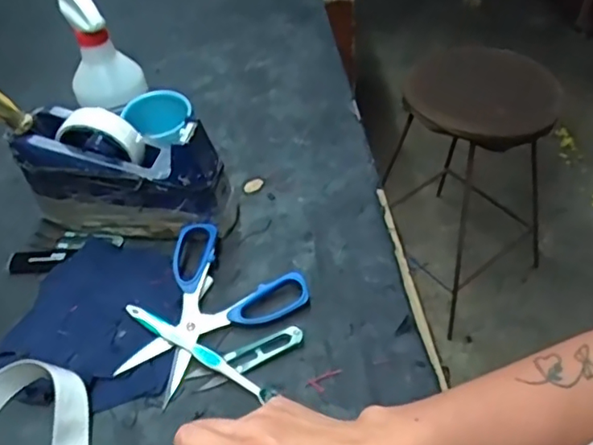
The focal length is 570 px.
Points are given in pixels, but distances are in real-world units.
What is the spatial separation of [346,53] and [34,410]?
1074 millimetres

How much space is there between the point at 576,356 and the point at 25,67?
33.54 inches

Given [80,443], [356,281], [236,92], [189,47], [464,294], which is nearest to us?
[80,443]

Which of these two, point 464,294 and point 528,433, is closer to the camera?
point 528,433

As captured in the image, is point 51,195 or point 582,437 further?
point 51,195

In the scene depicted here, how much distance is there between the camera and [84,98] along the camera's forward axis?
0.657 m

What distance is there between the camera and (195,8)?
102.5 cm

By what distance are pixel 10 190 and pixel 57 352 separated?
0.236 meters

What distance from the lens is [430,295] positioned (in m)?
1.425

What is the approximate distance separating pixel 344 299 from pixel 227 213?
15.4cm

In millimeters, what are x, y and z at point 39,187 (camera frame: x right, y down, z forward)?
(-254, -34, 581)

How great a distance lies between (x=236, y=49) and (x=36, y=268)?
17.39 inches

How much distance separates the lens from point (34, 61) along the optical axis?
0.891 metres

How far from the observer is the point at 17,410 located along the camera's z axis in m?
0.481

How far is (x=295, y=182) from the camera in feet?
2.124

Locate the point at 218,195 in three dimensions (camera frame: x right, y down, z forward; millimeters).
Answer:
(-78, -27, 576)

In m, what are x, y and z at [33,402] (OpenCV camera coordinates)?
(-0.219, 0.151, 0.488)

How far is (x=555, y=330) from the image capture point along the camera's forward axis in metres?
1.416

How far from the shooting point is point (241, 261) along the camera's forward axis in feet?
1.884

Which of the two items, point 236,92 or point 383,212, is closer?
point 383,212

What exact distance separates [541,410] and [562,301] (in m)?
1.259

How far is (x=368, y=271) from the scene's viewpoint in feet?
1.806

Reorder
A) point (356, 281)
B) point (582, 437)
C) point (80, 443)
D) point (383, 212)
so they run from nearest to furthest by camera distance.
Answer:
1. point (582, 437)
2. point (80, 443)
3. point (356, 281)
4. point (383, 212)
